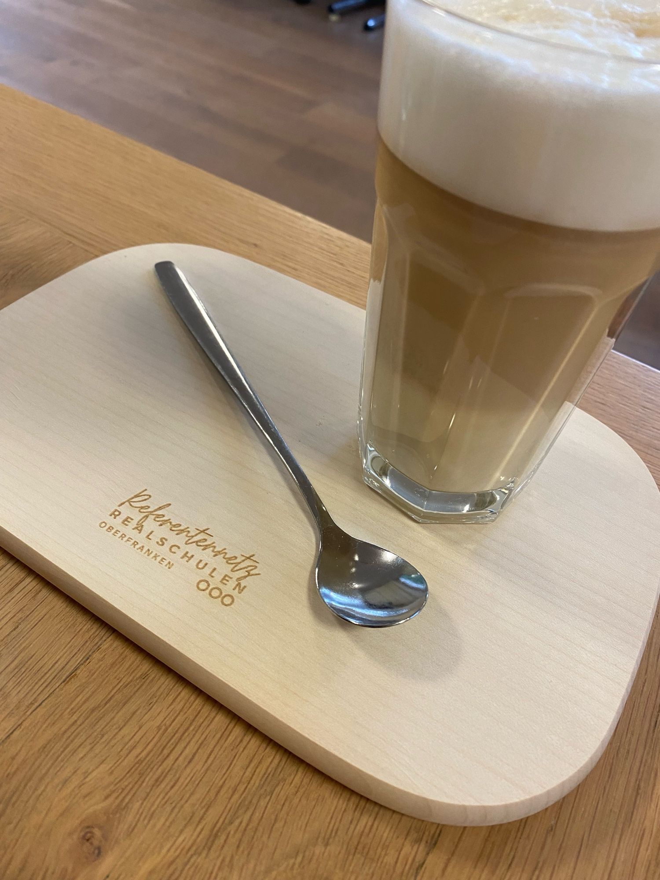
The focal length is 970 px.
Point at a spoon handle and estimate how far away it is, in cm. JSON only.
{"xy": [233, 376], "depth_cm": 35.9}
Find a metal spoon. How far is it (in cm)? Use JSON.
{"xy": [339, 554], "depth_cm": 30.6}
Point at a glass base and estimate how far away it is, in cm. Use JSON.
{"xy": [431, 498], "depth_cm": 33.5}
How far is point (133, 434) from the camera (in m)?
0.336
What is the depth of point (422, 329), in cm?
30.3
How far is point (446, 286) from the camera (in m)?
0.284
